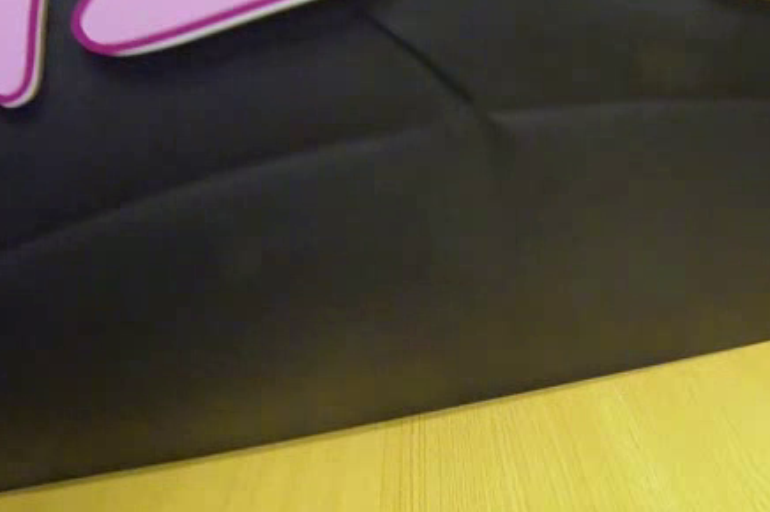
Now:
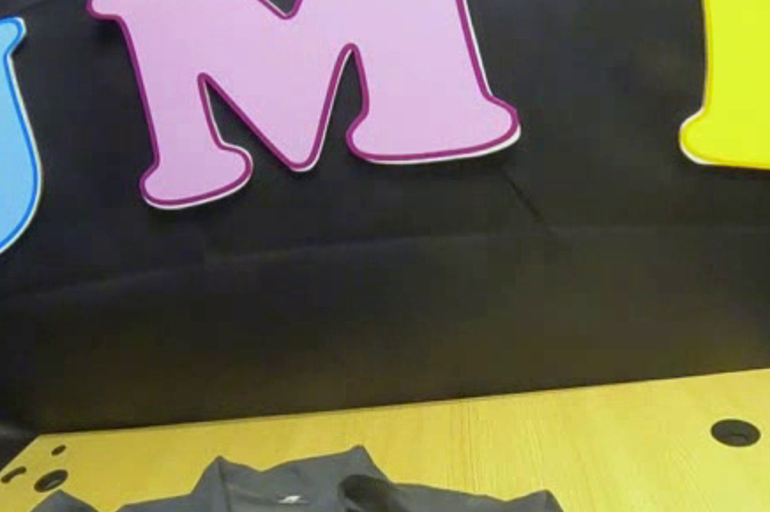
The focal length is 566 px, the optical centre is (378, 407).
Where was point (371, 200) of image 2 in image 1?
[148, 122]
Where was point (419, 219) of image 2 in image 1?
[238, 137]
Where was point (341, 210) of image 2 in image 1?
[102, 153]
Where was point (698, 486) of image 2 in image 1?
out of view
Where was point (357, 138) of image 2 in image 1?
[90, 26]
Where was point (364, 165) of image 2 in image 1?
[114, 64]
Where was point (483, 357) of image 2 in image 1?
[417, 357]
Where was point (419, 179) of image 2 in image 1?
[221, 65]
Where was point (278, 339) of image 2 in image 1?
[95, 371]
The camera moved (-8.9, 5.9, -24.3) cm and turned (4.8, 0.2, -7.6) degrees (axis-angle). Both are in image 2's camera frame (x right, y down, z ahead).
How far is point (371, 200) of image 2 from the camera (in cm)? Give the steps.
Same point in image 1: (148, 122)
Lens distortion: too large to triangulate
Depth: about 48.4 cm
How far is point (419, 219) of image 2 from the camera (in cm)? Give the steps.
Same point in image 1: (238, 137)
Lens distortion: too large to triangulate
Depth: about 49.8 cm
